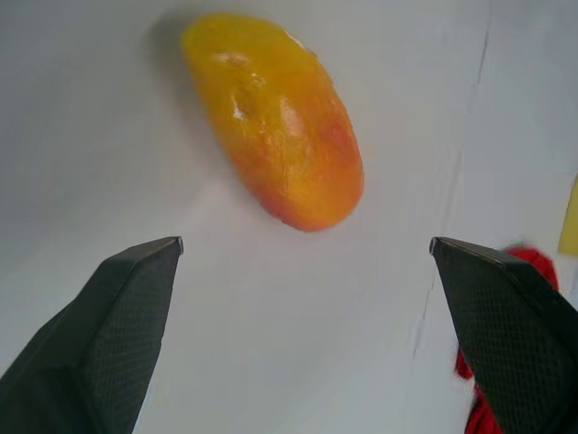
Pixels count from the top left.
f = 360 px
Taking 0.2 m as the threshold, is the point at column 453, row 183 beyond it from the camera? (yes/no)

Yes

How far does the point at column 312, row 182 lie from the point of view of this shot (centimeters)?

Looks like 16.7 cm.

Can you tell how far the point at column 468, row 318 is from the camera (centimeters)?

It's 8.6 cm away.

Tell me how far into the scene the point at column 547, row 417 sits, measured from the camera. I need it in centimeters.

Roughly 6.3 cm from the viewpoint.

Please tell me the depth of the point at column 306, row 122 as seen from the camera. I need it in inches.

It's 6.2 in away.

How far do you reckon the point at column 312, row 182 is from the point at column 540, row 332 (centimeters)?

I get 11.6 cm.

